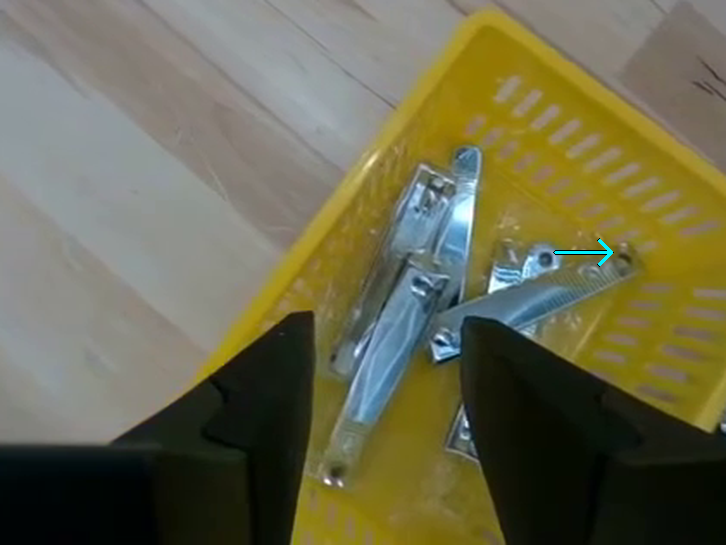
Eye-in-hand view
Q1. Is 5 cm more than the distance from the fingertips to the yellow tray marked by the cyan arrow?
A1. No.

